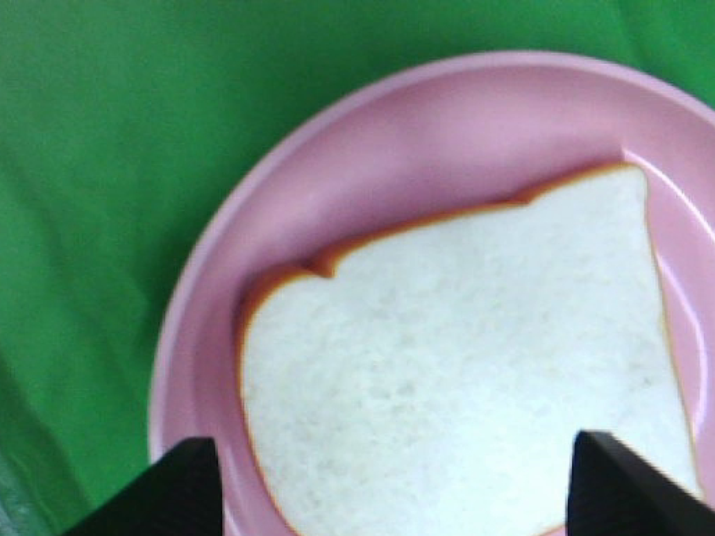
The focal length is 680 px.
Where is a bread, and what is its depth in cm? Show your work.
Location: (428, 364)
Opposite edges: (251, 447), (664, 329)
Apparent size = sqrt((664 - 251)^2 + (447 - 329)^2) = 430 px
Physical size: about 12.7 cm
Depth = focal length * physical size / apparent size = 680 * 12.7 / 430 = 20.1 cm
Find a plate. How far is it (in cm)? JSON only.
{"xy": [465, 131], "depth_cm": 20.0}
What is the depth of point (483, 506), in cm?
20.4
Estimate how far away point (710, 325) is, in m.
0.226
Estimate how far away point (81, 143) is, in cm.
19.8
